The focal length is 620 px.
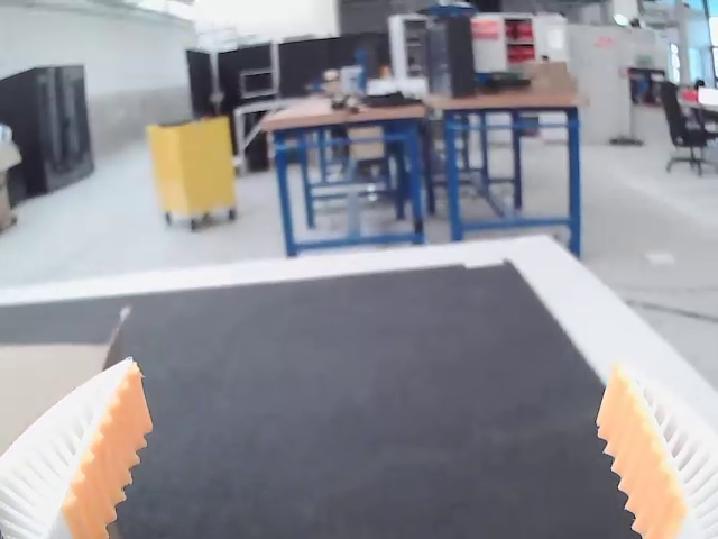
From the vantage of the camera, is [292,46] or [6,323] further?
[292,46]

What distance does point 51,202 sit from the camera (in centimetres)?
584.2

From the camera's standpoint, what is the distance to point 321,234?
3.826 metres

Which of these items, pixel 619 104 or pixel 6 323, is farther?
pixel 619 104

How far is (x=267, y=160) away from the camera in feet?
20.968

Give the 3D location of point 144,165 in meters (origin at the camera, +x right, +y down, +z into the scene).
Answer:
(-2.689, -1.413, 6.903)

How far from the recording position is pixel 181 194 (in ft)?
14.054

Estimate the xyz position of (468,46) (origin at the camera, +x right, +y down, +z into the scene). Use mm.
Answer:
(524, -1231, 2976)

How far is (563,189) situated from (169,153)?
9.827 feet

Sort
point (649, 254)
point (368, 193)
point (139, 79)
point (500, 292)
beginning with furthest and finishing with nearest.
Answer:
point (139, 79), point (368, 193), point (649, 254), point (500, 292)

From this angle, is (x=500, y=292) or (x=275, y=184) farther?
(x=275, y=184)

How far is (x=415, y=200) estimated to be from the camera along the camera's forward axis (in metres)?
3.480

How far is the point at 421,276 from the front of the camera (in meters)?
0.966

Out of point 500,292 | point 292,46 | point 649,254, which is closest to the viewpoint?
point 500,292

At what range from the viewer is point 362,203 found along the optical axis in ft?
14.797

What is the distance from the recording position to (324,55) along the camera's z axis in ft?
20.880

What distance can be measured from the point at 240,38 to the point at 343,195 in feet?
13.130

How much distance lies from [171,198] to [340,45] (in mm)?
2950

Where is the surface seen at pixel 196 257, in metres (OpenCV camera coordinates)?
(-1.031, -0.153, 3.624)

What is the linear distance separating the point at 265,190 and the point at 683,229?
354.4 cm

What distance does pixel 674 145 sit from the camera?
5800mm

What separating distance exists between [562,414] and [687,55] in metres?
8.019

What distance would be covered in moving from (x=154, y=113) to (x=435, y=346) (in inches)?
306.32
